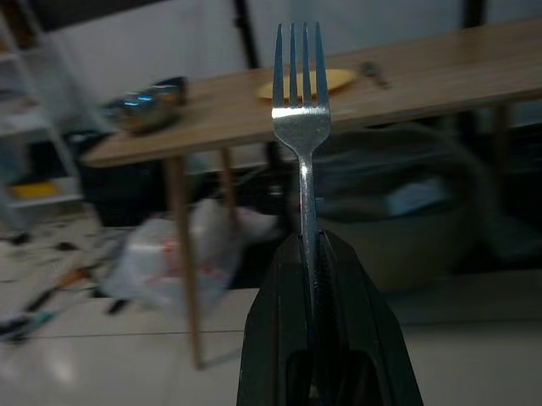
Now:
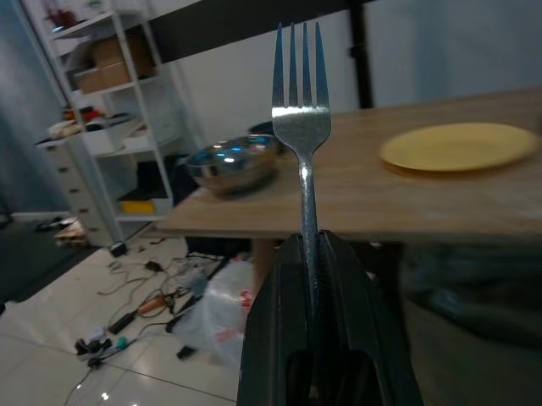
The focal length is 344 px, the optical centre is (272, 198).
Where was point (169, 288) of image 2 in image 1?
[86, 261]
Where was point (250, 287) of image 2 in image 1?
[170, 235]
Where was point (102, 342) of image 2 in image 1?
[20, 321]
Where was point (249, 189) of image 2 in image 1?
[160, 128]
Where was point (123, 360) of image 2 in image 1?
[48, 331]
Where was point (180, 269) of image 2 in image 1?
[95, 243]
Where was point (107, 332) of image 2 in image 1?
[25, 312]
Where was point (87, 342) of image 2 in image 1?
[2, 325]
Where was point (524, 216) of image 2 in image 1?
[341, 113]
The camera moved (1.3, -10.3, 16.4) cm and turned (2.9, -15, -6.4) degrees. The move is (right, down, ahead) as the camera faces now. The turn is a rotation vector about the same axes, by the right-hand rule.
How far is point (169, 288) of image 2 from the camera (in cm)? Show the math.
Match in image 1: (86, 261)
Lens distortion: small
Corrected for the turn = (86, 261) rotated by (-2.9, 15, 6.4) degrees = (183, 258)
Disparity in y = 258 − 288 = -30 px
Pixels from centre = 258 − 198 = 60 px
Depth = (focal length × move down − pixels from centre × move ahead) ÷ disparity = (344 × (-10.3) − 60 × 16.4) ÷ (-30) = (-3543.2 − 984) ÷ (-30) = -4527.2 ÷ (-30) = 150.9 cm
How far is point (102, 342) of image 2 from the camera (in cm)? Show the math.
Match in image 1: (20, 321)
Lens distortion: small
Corrected for the turn = (20, 321) rotated by (-2.9, 15, 6.4) degrees = (125, 301)
Disparity in y = 301 − 342 = -41 px
Pixels from centre = 301 − 198 = 103 px
Depth = (focal length × move down − pixels from centre × move ahead) ÷ disparity = (344 × (-10.3) − 103 × 16.4) ÷ (-41) = (-3543.2 − 1689.2) ÷ (-41) = -5232.4 ÷ (-41) = 127.6 cm
